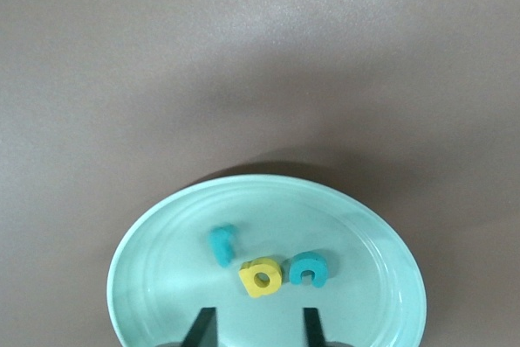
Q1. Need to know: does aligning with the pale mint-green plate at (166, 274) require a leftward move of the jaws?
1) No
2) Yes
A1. 2

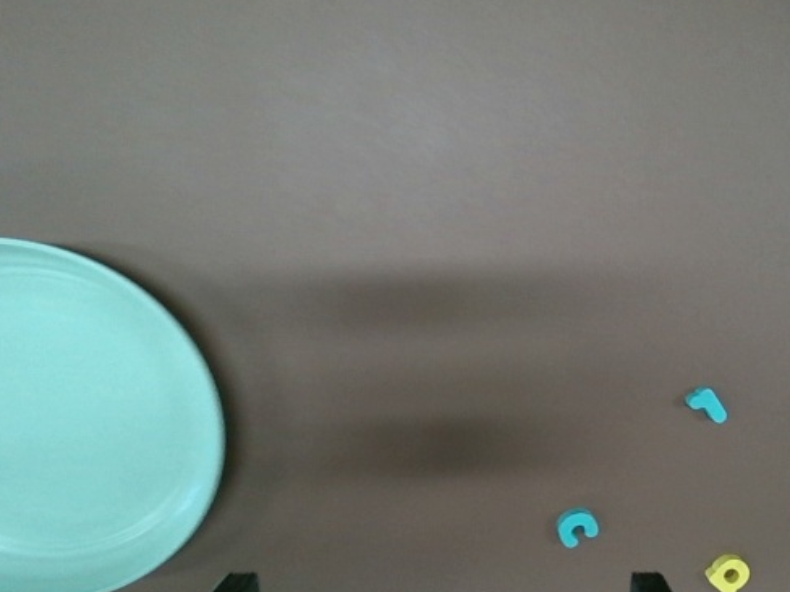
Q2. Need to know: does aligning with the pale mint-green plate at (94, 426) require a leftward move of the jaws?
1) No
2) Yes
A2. 2

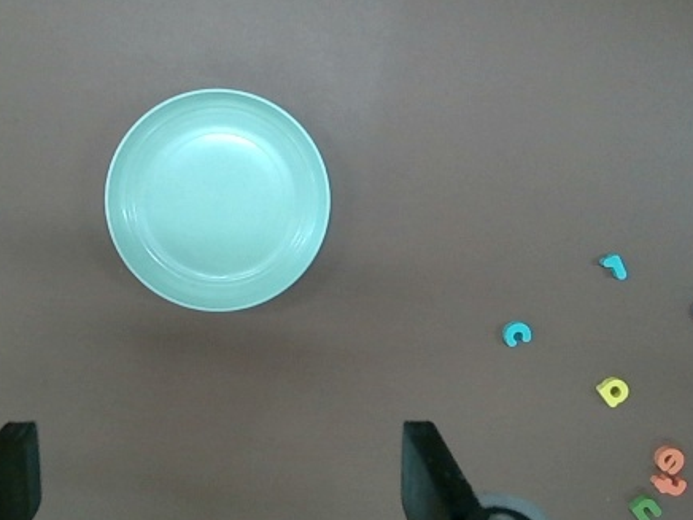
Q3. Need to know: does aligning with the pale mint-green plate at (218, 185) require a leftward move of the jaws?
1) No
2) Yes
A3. 2

